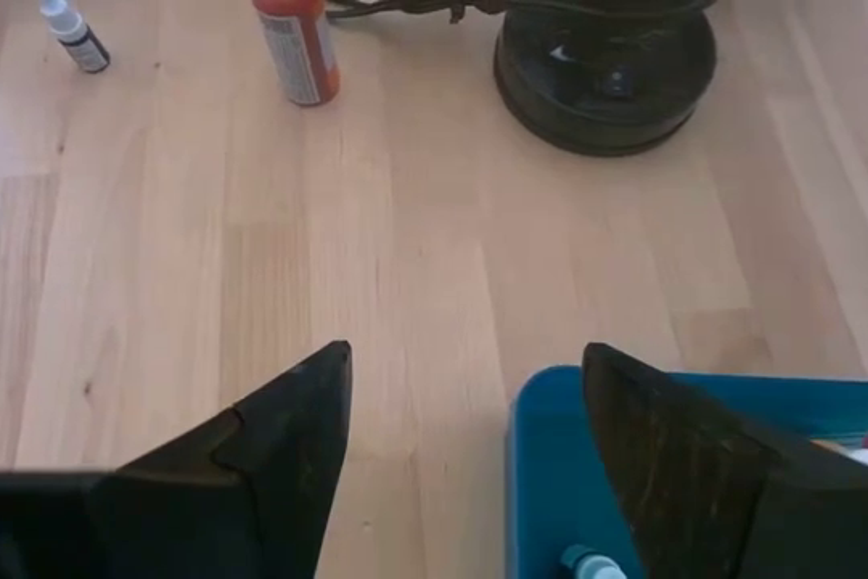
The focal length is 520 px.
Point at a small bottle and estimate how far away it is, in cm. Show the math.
Pixel: (307, 47)
Endpoints: (272, 55), (330, 42)
Apparent size = √((330 − 272)² + (55 − 42)²) = 59 px
True size ≈ 3.2 cm
Depth = focal length × true size ÷ apparent size = 520 × 3.2 ÷ 59 = 28.2 cm
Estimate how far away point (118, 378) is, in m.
0.257
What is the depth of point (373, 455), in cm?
24.6
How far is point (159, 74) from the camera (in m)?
0.321
